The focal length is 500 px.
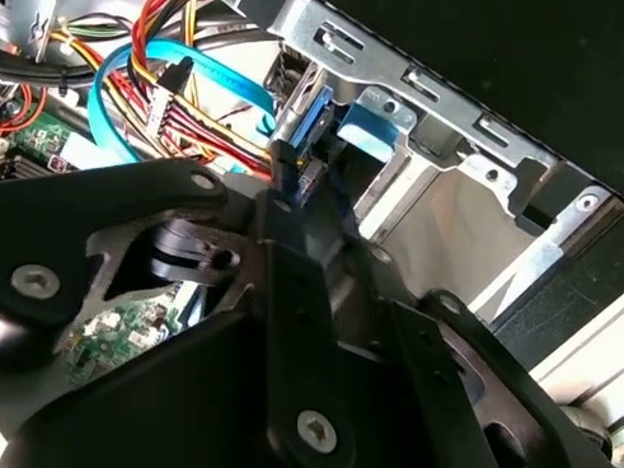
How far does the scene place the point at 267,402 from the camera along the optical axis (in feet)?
0.22

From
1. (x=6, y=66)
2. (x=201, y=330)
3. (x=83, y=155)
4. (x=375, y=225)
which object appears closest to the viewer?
(x=201, y=330)

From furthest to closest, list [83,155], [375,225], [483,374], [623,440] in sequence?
[623,440] > [83,155] > [375,225] > [483,374]

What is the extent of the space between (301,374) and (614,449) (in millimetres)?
447

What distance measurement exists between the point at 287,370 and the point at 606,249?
0.11 meters

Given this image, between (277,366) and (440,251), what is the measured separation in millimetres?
180

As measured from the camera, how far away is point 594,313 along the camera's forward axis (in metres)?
0.15

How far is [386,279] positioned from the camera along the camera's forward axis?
0.397 feet

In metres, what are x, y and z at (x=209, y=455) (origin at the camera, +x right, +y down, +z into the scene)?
(-0.013, 0.029, 0.065)

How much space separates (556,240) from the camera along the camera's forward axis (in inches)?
5.75

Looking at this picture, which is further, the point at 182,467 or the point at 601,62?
the point at 601,62

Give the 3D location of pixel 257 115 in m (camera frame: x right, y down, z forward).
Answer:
(-0.032, -0.069, 0.291)

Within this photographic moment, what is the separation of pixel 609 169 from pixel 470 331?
5.4 cm

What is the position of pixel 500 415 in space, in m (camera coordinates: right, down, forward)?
(0.037, 0.036, 0.103)

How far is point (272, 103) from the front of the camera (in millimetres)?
200

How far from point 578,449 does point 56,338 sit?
90 millimetres

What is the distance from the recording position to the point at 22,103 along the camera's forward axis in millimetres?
286

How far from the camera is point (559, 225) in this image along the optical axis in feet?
0.47

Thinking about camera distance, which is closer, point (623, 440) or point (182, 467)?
point (182, 467)

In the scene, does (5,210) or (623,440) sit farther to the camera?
(623,440)

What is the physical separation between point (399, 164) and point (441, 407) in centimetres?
8.7

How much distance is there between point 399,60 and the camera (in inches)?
4.85

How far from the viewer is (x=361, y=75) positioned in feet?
0.41
